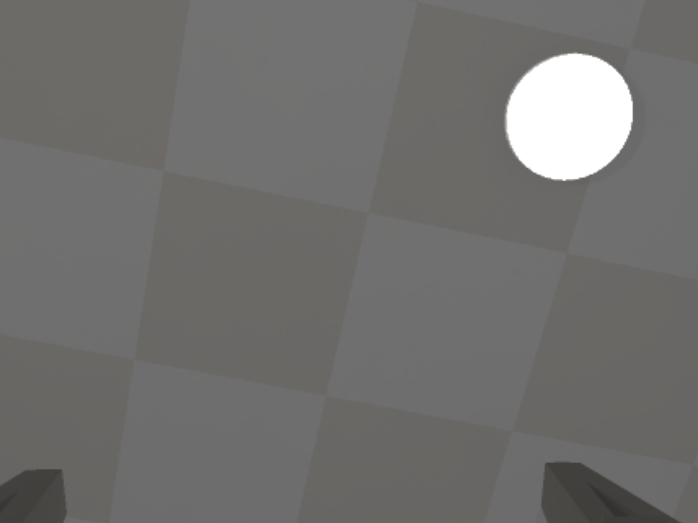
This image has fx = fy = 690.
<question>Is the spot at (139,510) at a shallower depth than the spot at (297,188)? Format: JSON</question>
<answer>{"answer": false}</answer>
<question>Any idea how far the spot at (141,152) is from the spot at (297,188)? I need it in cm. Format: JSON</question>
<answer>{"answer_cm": 3.1}</answer>
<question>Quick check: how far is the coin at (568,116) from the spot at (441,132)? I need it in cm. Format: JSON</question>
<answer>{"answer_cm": 2.4}</answer>
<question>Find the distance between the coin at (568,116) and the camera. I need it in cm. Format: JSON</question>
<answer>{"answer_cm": 12.9}</answer>
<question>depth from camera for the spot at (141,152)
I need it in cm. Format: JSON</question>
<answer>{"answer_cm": 13.0}</answer>
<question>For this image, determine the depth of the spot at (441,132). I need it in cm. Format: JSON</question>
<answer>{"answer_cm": 13.1}</answer>
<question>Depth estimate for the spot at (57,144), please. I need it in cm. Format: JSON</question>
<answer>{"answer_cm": 12.9}</answer>
